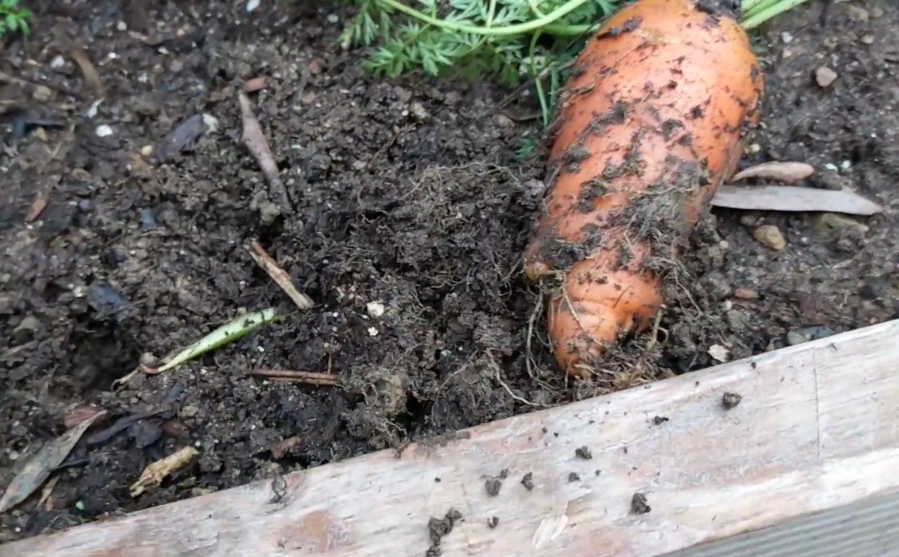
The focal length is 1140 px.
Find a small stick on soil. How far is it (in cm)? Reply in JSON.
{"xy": [261, 151], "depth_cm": 42.1}
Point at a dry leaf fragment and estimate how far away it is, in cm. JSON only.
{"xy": [793, 198], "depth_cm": 40.6}
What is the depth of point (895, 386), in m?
0.346
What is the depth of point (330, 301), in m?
0.395
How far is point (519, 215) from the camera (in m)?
0.396
